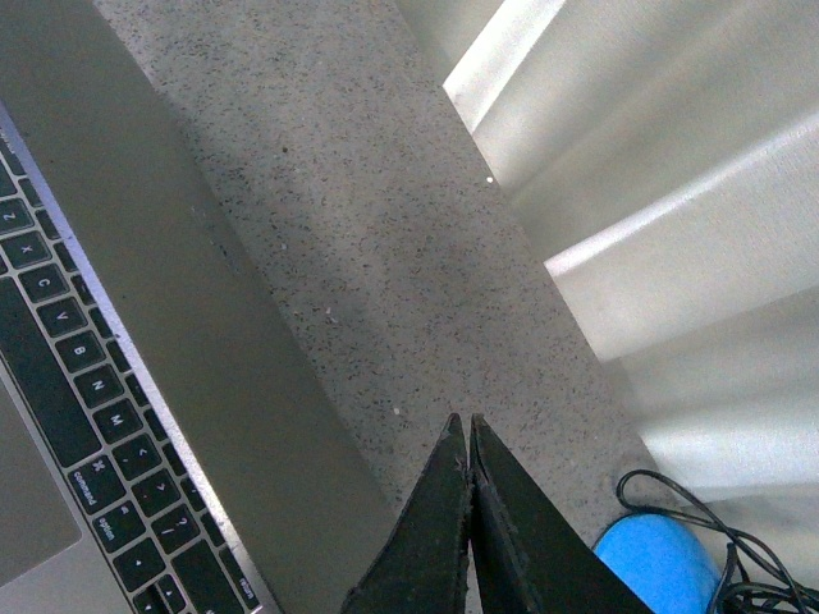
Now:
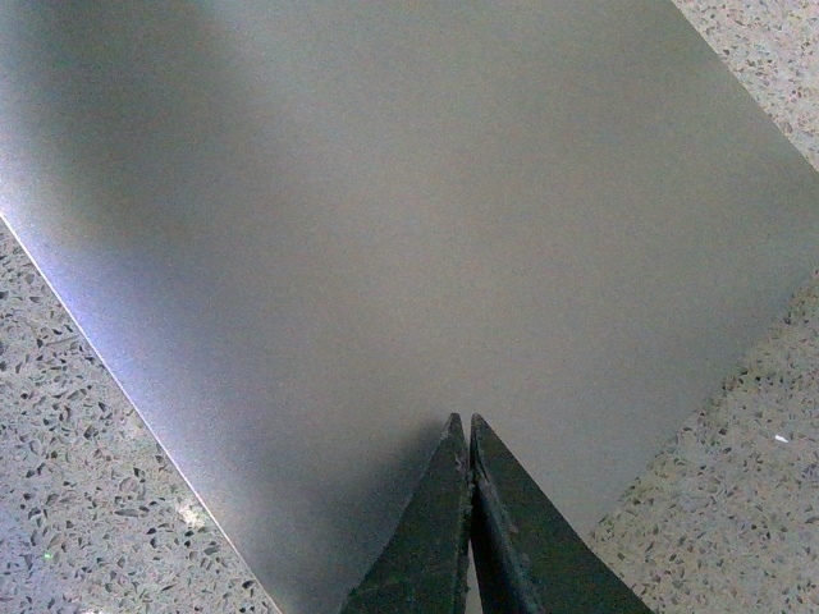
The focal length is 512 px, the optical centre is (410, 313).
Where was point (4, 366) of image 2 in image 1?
out of view
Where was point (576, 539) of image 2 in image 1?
on the gripper
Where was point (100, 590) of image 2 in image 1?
out of view
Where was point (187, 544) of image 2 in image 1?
out of view
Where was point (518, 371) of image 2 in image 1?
out of view
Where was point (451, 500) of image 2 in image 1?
on the gripper
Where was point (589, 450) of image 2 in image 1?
out of view
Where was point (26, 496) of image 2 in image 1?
out of view
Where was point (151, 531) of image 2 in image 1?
out of view
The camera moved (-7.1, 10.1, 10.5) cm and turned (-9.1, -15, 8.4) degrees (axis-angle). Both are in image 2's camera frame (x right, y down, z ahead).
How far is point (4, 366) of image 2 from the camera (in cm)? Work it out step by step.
Same point in image 1: out of view, so can't triangulate
Depth by eye ~ 13.4 cm
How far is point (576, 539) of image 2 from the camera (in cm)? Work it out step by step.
Same point in image 1: it moves with the camera, so can't triangulate
Depth by eye ~ 6.8 cm
